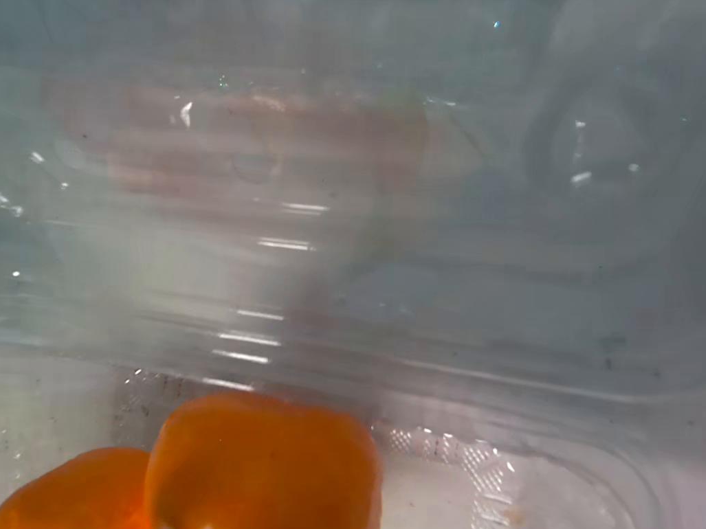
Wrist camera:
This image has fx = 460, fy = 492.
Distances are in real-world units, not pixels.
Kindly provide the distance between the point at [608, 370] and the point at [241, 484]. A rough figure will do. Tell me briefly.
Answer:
Around 0.11 m, point to point.
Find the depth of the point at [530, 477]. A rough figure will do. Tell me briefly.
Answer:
About 0.15 m from the camera.
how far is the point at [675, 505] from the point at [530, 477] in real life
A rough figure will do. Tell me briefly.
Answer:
Roughly 0.04 m.
